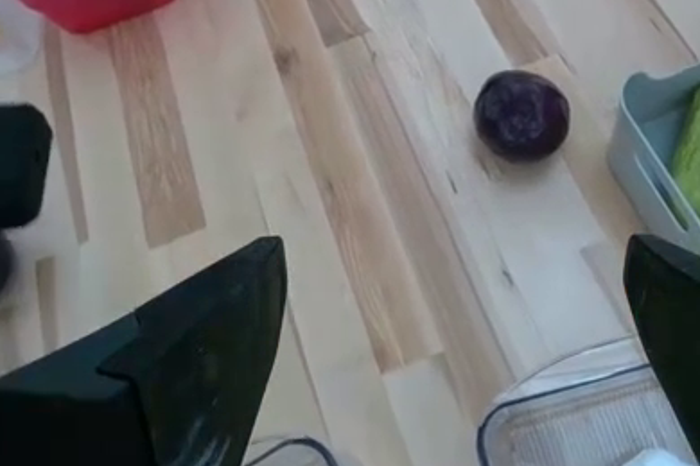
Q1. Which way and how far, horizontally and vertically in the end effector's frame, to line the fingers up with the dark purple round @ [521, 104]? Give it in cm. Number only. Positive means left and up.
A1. [-6.6, -4.3]

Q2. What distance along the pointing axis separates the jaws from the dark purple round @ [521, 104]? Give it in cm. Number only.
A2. 28.0

